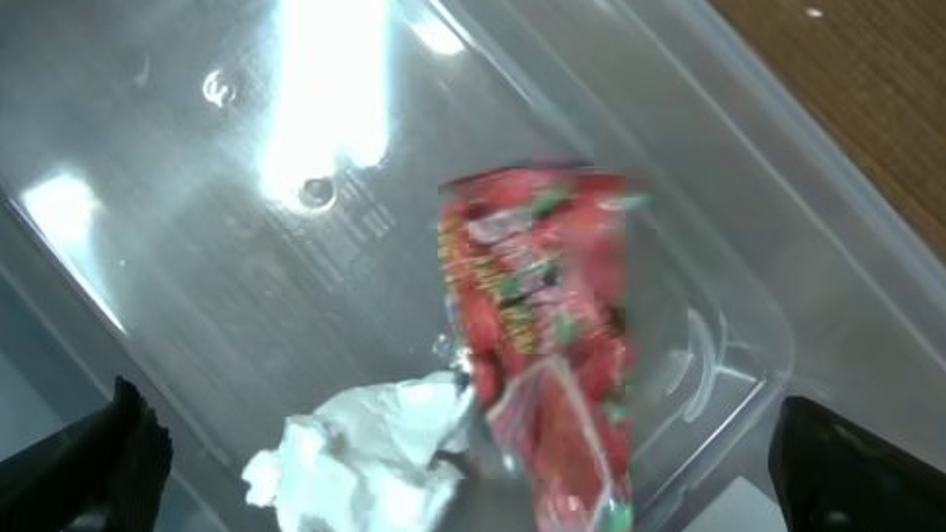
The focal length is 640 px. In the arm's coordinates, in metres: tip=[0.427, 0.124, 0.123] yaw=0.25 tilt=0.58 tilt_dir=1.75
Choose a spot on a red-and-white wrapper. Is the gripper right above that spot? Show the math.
Red-and-white wrapper: pixel (538, 345)
Where the gripper would land: (452, 359)
Gap right in the image ≈ 0.025 m
Gap up in the image ≈ 0.005 m
Image right, in the arm's axes = (cos(yaw), sin(yaw)) = (cos(0.25), sin(0.25)) = (0.969, 0.247)
Image up, in the arm's axes = (-sin(yaw), cos(yaw)) = (-0.247, 0.969)
Move = gap right · image right + gap up · image up = 0.025 · (0.969, 0.247) + 0.005 · (-0.247, 0.969) = (0.023, 0.011) m
Goal = tip + move = (0.427, 0.124) + (0.023, 0.011) = (0.450, 0.135) m
Length of the move = √(0.023² + 0.011²) = 0.025 m
Lined up (within 0.02 m)? 0.025 ≥ 0.02, so no
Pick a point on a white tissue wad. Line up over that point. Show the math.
White tissue wad: pixel (362, 470)
Where the gripper would land: (452, 359)
Gap right in the image ≈ -0.025 m
Gap up in the image ≈ -0.030 m
Image right, in the arm's axes = (cos(yaw), sin(yaw)) = (cos(0.25), sin(0.25)) = (0.969, 0.247)
Image up, in the arm's axes = (-sin(yaw), cos(yaw)) = (-0.247, 0.969)
Move = gap right · image right + gap up · image up = -0.025 · (0.969, 0.247) + (-0.030) · (-0.247, 0.969) = (-0.017, -0.035) m
Goal = tip + move = (0.427, 0.124) + (-0.017, -0.035) = (0.410, 0.089) m
Length of the move = √((-0.017)² + (-0.035)²) = 0.039 m
Lined up before the move (within 0.02 m)? 0.039 ≥ 0.02, so no
